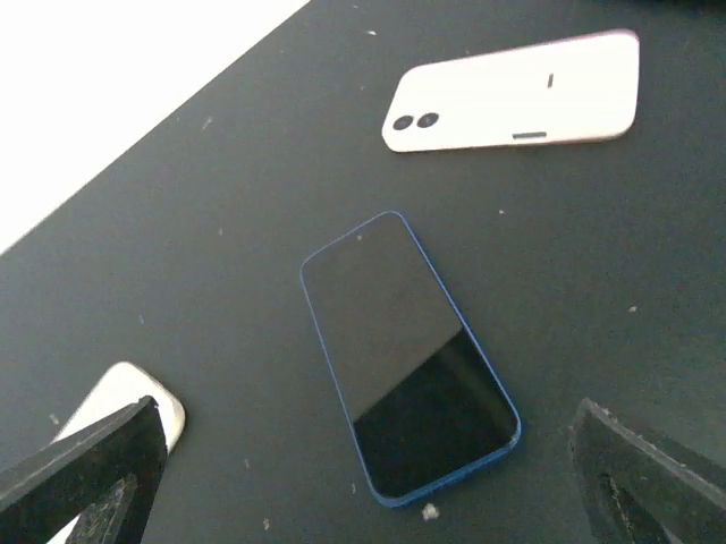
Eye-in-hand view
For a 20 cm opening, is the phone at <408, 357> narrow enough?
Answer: yes
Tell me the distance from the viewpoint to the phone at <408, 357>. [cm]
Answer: 21.8 cm
